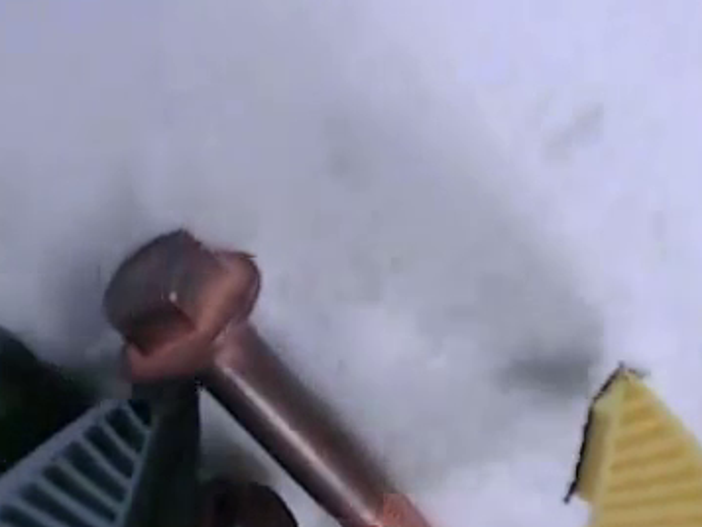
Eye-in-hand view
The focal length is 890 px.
(1) Work out how far the copper bolt near (288, 427) is from the surface at (264, 215). Tell me briefly.
Solution: Roughly 0.030 m in a straight line.
(2) Work out how far the surface at (354, 335) is from the surface at (498, 93). Tell me briefly.
Solution: Roughly 0.037 m in a straight line.
(3) Work out how far the surface at (539, 4) is from the surface at (592, 293). Tell me briefly.
Solution: Roughly 0.040 m in a straight line.
(4) Work out how far the surface at (647, 305) is from the surface at (99, 75). Tell me briefly.
Solution: Roughly 0.078 m in a straight line.
(5) Determine whether the copper bolt near (288, 427) is positioned at a distance of less than 0.3 m from the camera.
Solution: yep
